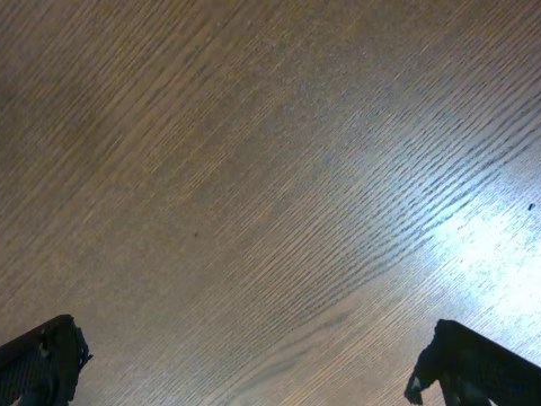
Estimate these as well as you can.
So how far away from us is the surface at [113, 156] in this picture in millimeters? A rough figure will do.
206 millimetres
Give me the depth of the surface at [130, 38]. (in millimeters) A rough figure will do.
192 millimetres
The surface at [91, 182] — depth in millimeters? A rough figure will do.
208 millimetres
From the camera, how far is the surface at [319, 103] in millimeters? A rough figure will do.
211 millimetres
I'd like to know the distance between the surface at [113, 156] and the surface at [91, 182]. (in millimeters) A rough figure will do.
20 millimetres
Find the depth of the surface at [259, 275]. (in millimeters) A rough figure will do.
235 millimetres
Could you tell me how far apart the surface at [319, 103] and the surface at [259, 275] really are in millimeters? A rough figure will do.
112 millimetres
